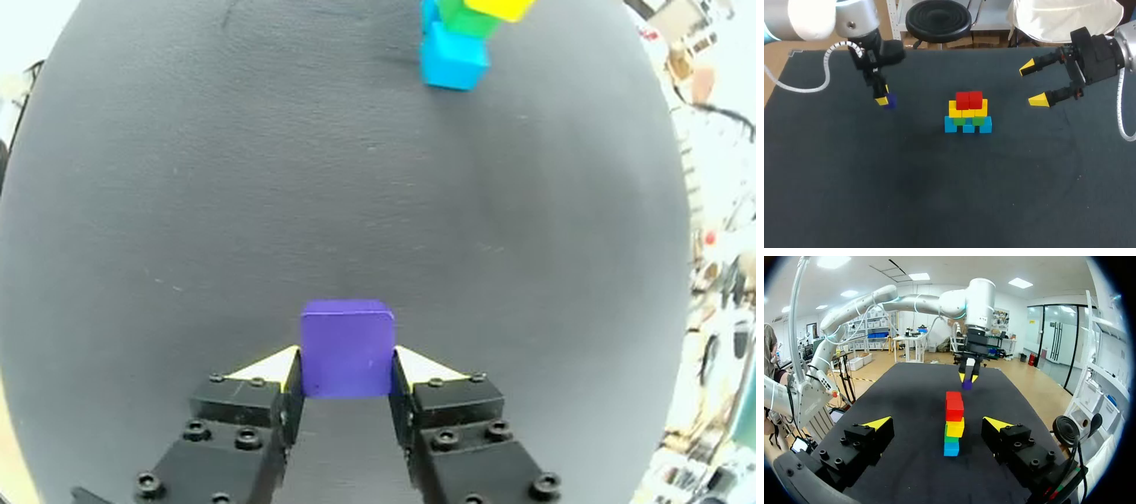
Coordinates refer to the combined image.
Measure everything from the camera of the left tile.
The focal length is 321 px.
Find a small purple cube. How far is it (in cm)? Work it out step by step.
Pixel: (347, 349)
Opposite edges: (300, 350), (393, 350)
Size in pixels = 393 - 300 = 93 px
Actual size ≈ 3.1 cm
Distance from the camera = focal length * actual size / size in pixels = 321 * 3.1 / 93 = 10.7 cm
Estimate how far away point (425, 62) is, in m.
0.174
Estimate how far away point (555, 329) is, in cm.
17.3
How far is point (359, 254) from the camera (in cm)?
16.7
